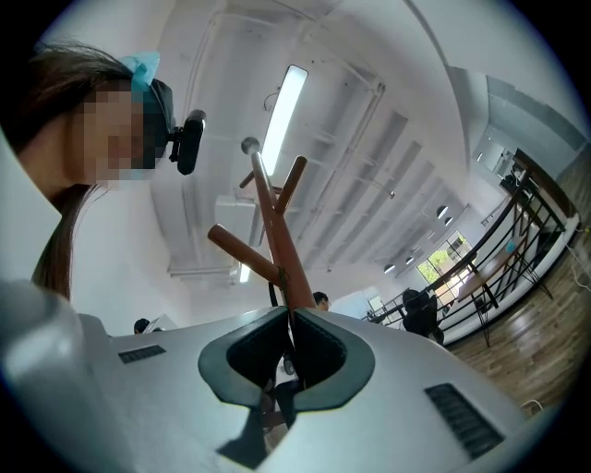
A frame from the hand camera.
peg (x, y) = (x=244, y=252)
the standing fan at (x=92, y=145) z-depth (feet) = not visible
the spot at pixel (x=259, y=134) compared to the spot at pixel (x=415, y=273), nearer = spot at pixel (x=259, y=134)
